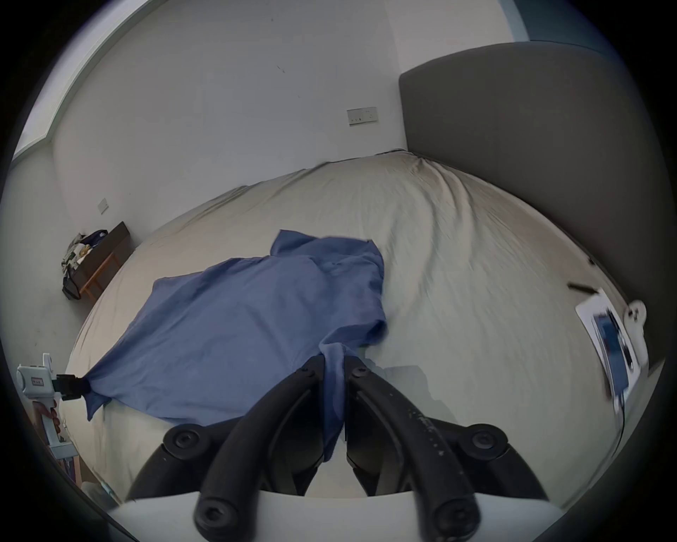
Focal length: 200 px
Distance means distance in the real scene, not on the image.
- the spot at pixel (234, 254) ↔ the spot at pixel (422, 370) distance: 47.9 centimetres
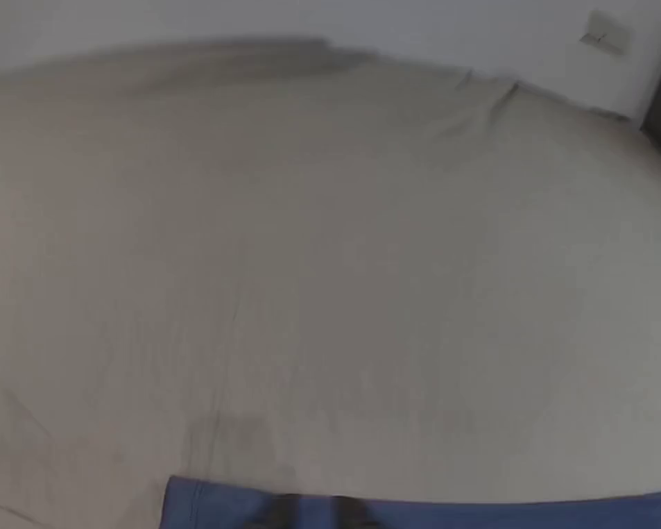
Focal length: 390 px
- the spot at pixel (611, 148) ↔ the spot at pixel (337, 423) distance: 89.2 centimetres
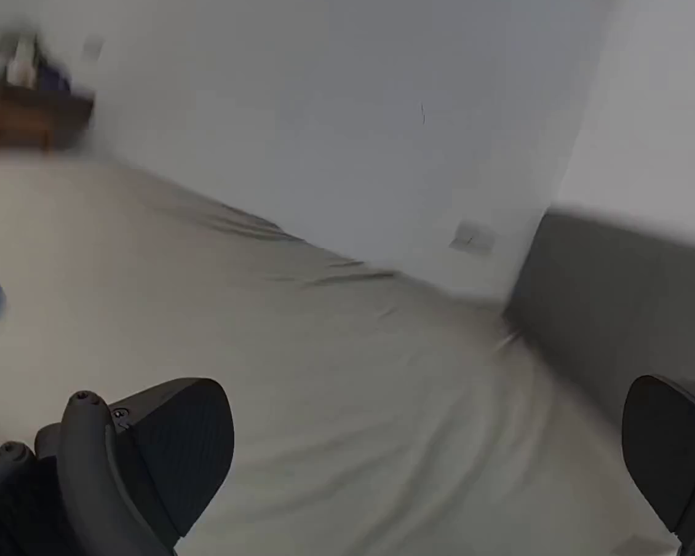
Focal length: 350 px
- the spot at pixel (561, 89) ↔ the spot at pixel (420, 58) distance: 64.4 centimetres
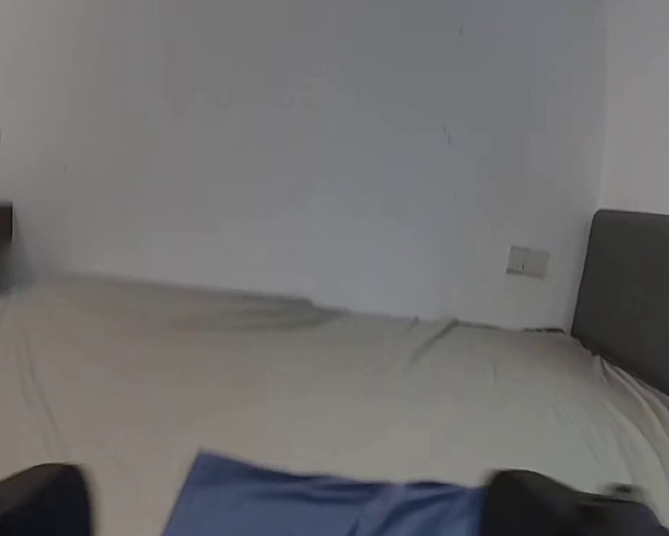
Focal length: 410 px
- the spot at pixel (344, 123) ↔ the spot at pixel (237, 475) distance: 115.6 centimetres
